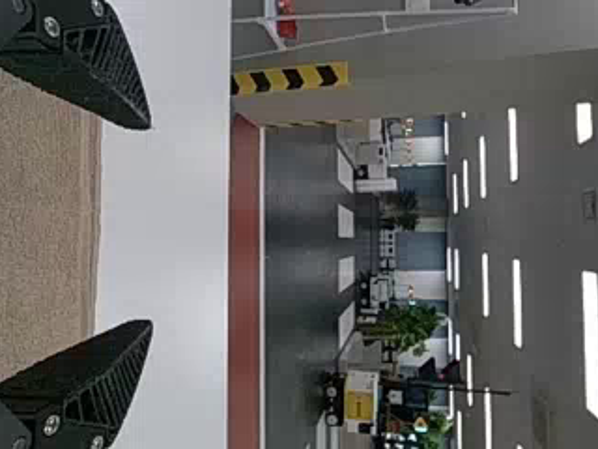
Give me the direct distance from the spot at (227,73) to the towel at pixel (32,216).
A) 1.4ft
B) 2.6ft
A
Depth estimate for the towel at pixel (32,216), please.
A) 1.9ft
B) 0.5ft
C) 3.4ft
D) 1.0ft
D
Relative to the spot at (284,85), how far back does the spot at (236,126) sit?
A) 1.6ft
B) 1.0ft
A
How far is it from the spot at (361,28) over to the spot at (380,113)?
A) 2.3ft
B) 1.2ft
A
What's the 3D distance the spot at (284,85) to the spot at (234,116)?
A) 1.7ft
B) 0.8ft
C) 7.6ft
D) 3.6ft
A
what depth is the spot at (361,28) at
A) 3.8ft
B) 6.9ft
B
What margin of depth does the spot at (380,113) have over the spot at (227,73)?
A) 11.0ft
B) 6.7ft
B
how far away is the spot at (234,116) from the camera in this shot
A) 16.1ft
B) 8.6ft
B
